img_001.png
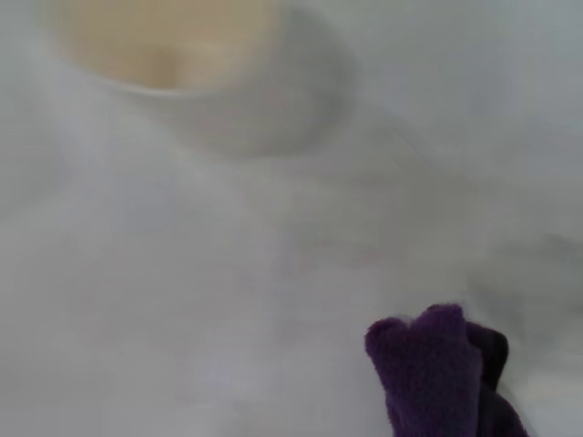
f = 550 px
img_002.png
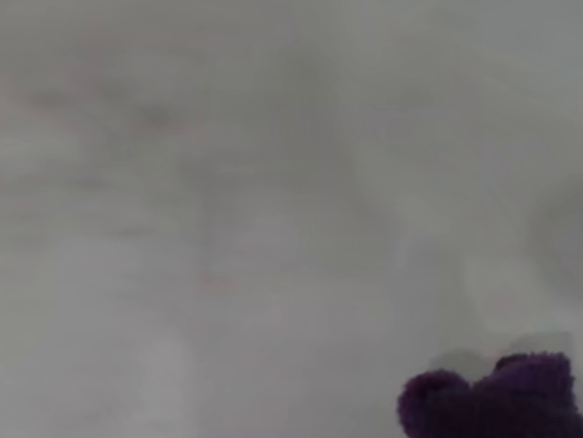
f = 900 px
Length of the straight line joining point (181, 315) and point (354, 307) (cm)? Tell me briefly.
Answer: Estimated: 5.2 cm.
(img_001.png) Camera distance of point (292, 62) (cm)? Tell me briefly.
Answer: It's about 34.6 cm away.
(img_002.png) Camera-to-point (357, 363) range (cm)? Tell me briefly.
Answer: I'd estimate 27.1 cm.
